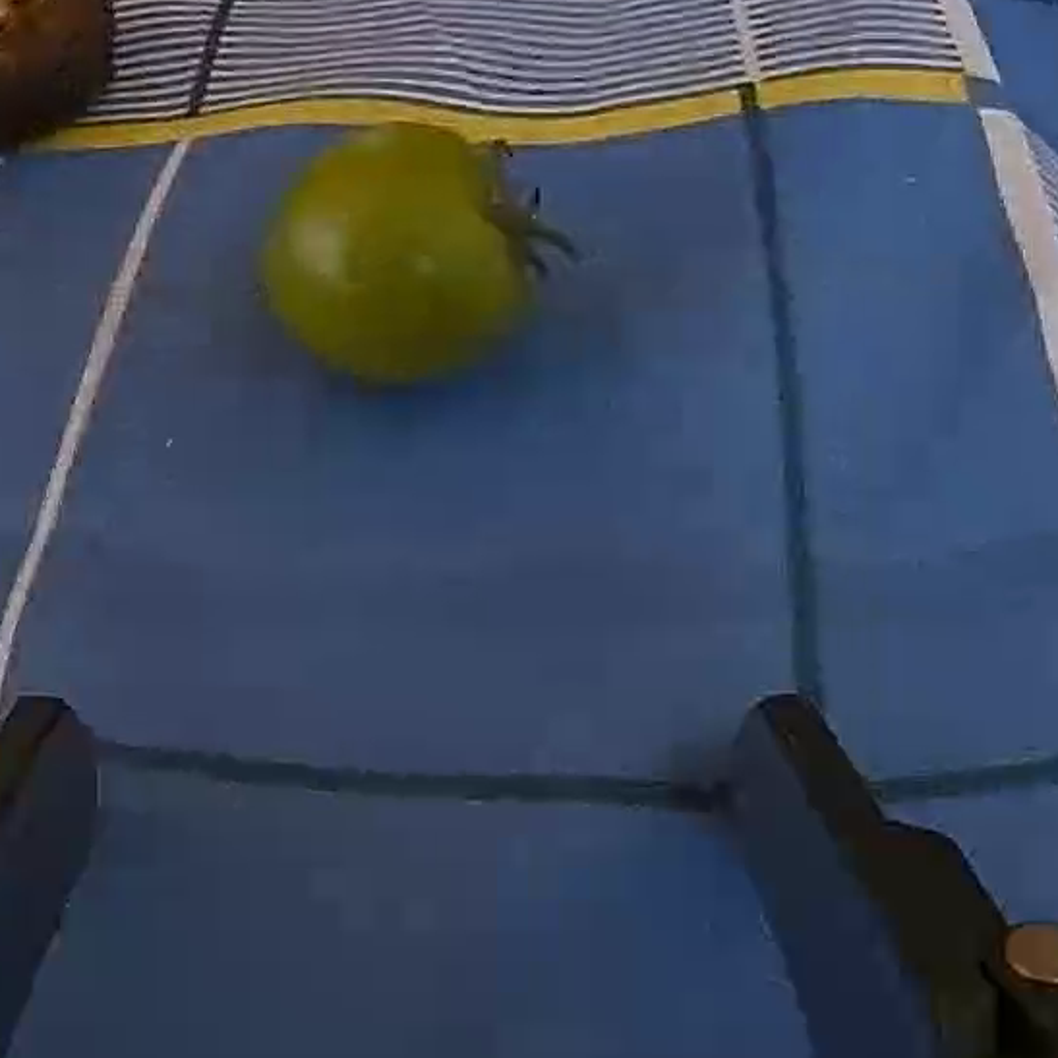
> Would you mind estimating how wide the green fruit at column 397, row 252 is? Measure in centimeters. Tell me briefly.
The green fruit at column 397, row 252: about 3.4 centimetres.
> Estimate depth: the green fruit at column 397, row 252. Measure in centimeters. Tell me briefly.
Around 13.8 centimetres.
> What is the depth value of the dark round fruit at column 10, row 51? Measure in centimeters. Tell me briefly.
Roughly 18.3 centimetres from the viewpoint.
